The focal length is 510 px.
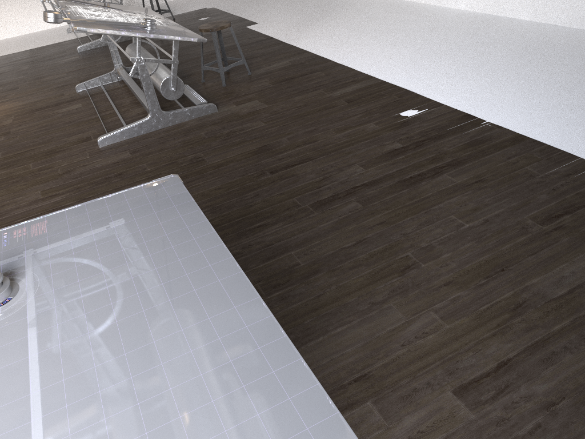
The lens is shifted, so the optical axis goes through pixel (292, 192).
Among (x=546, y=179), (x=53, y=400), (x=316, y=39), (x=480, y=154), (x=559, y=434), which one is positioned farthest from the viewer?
(x=316, y=39)

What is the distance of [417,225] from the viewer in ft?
8.11

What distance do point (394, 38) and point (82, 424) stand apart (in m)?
5.11

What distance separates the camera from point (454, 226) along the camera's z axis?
242 centimetres

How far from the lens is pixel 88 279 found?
1182 mm

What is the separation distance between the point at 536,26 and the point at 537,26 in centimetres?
3

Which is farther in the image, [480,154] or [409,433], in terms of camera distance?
[480,154]

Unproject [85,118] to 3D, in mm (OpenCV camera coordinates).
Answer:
(-1852, -667, 4536)

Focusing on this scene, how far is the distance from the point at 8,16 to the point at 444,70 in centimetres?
778

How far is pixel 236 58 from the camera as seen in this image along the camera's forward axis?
4951 millimetres

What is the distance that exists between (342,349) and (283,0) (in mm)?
7222

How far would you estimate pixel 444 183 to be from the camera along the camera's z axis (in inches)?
109

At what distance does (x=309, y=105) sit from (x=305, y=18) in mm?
3188

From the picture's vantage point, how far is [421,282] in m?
2.13

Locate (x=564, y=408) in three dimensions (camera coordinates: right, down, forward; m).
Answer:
(0.84, 0.66, 1.56)

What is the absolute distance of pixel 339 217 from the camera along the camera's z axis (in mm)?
2627

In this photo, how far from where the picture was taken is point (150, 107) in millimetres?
3949

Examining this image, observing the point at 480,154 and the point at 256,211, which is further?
the point at 480,154

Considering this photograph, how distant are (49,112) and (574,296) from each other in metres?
4.63

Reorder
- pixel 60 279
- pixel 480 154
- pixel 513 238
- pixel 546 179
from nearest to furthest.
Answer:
pixel 60 279
pixel 513 238
pixel 546 179
pixel 480 154

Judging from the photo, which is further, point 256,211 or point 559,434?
point 256,211

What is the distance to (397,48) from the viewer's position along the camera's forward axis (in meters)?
5.01

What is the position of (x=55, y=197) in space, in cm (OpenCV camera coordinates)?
(-154, 3, 329)
